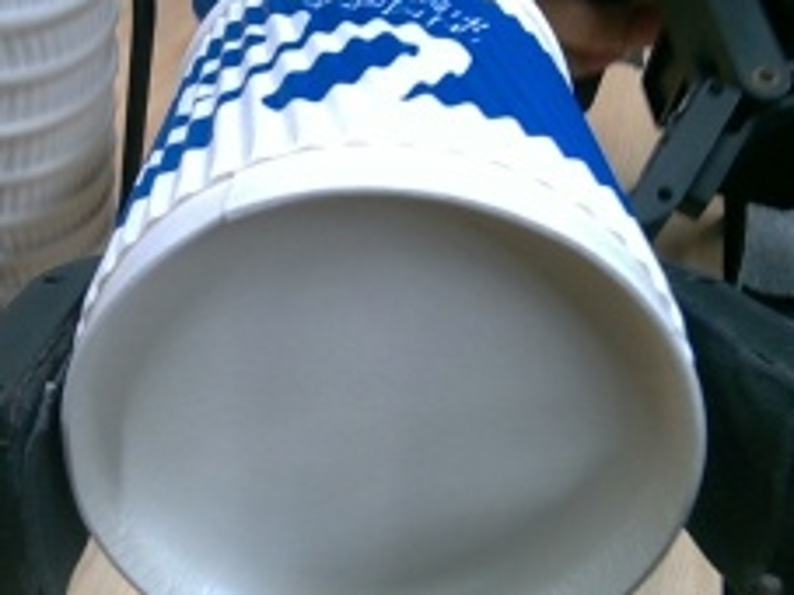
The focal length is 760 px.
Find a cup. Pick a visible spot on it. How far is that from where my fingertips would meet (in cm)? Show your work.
Where the fingertips would meet: at (352, 313), depth ≈ 11.4 cm
Cup: at (383, 414), depth ≈ 7.1 cm
Forward = object depth - fingertip depth = 7.1 - 11.4 = -4.3 cm
Right of the fingertips ≈ -0.1 cm
Down from the fingertips ≈ 0.7 cm
Straight-line distance = sqrt(forward^2 + right^2 + down^2) = sqrt((-4.3)^2 + (-0.1)^2 + 0.7^2) = 4.4 cm
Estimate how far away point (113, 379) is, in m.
0.070
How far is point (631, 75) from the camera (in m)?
0.475
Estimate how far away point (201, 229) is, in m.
0.061
